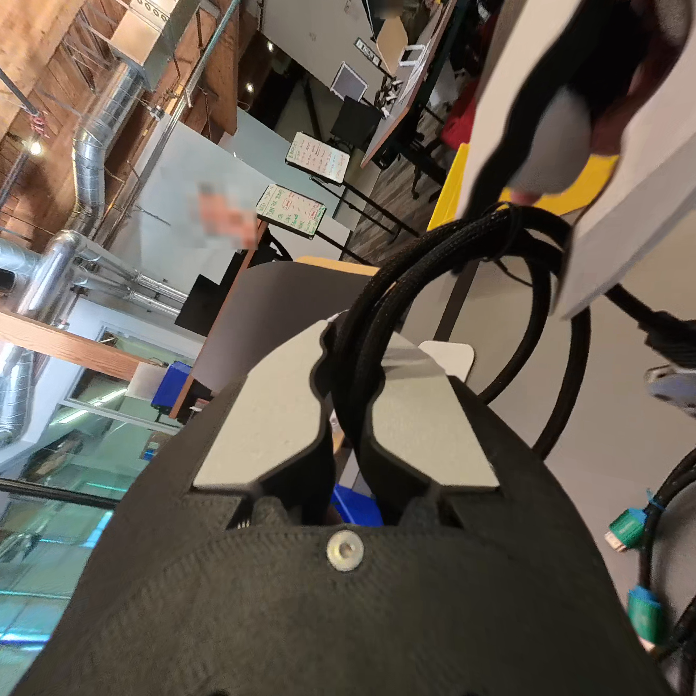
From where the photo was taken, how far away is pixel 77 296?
10.635ft

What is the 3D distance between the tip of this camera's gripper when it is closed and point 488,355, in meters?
0.390

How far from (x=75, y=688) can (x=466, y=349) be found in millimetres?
524

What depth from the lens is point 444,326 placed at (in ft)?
1.923

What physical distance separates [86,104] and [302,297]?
15.315 feet

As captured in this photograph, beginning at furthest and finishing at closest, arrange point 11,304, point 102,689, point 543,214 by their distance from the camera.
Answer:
point 11,304 → point 543,214 → point 102,689

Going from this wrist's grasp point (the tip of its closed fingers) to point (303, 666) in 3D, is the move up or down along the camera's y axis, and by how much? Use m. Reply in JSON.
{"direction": "down", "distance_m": 0.052}

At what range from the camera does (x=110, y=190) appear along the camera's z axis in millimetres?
3233

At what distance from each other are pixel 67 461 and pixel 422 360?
6.213 metres

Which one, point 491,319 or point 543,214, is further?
point 491,319

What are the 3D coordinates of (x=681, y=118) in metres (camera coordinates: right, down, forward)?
(0.076, -0.052, 0.066)

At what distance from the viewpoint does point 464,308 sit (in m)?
0.555

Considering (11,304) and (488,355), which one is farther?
(11,304)

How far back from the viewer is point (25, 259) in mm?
2241

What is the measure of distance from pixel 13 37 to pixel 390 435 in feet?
12.397

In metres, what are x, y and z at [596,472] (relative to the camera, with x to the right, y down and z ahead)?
(0.244, 0.122, 0.287)

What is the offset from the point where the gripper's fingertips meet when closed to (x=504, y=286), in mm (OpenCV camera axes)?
(262, -93, 347)

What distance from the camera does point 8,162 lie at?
269.2cm

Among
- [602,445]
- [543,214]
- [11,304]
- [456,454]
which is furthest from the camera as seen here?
[11,304]

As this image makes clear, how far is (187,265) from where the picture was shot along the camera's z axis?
163.74 inches

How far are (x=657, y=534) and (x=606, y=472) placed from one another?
0.054 m

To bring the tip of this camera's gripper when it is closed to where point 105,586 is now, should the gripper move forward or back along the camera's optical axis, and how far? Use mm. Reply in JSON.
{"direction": "back", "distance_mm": 94}

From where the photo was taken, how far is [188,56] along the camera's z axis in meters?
4.079

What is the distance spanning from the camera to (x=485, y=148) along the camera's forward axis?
11.1 centimetres

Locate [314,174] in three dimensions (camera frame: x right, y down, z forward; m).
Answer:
(-0.180, -0.940, 1.585)

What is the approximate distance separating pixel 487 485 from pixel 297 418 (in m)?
0.048

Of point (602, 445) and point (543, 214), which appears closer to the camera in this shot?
point (543, 214)
